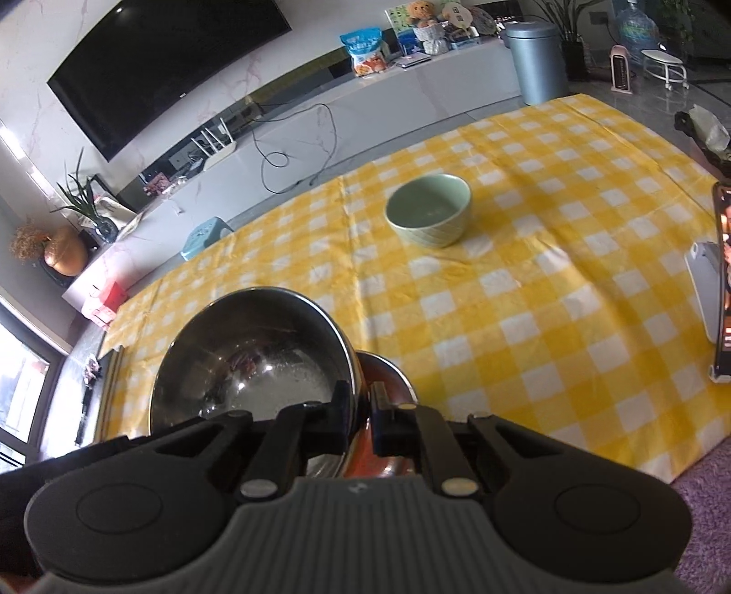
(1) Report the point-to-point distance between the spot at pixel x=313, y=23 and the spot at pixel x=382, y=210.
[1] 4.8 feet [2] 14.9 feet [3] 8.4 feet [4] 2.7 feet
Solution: [1] 4.8 feet
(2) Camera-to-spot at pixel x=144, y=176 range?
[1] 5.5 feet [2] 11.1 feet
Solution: [1] 5.5 feet
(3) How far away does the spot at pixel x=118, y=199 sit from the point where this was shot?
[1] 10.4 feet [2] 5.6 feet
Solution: [2] 5.6 feet
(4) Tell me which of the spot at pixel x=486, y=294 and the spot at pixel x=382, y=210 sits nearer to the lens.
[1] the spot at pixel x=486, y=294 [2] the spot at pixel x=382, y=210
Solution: [1] the spot at pixel x=486, y=294
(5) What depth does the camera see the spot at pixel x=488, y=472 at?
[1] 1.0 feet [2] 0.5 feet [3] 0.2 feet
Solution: [3] 0.2 feet
